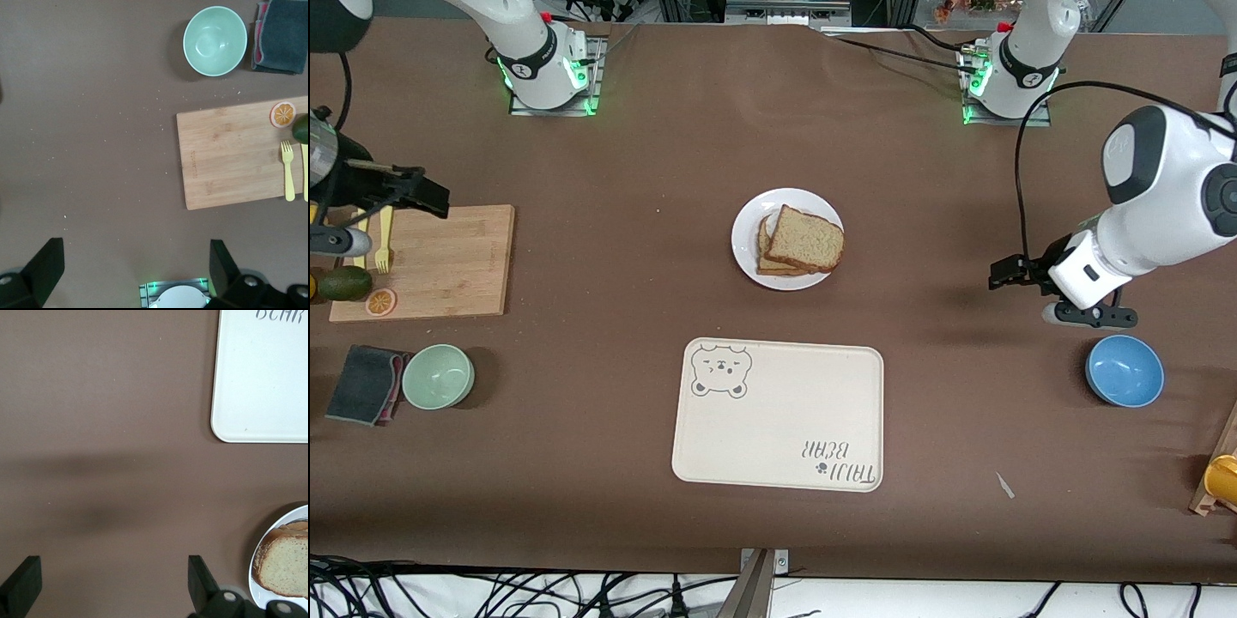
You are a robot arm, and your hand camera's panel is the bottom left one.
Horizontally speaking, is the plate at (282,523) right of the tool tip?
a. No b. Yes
b
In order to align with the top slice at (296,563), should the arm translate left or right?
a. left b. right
b
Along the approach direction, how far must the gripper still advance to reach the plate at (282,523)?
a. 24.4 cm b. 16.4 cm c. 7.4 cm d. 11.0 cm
a
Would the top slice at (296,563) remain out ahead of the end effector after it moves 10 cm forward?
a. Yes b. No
a
